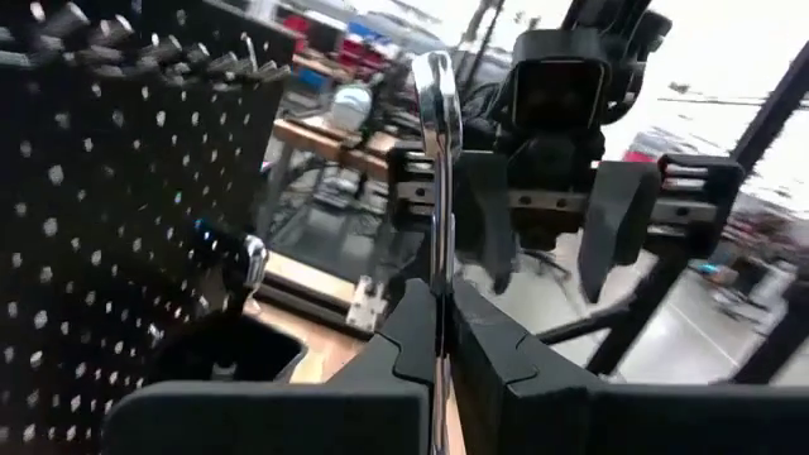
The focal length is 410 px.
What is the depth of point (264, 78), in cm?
27.7
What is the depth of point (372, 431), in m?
0.036
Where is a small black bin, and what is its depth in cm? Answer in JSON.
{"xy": [225, 341], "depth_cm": 34.0}
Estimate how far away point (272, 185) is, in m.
1.991
